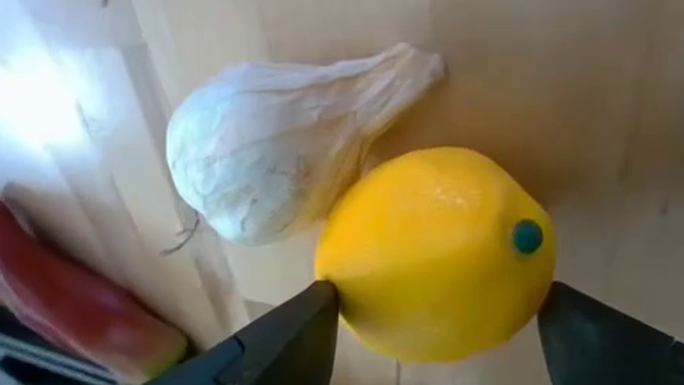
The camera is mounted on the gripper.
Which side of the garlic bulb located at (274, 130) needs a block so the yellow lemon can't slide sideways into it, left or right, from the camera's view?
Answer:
right
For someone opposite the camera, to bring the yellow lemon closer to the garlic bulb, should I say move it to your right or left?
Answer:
right
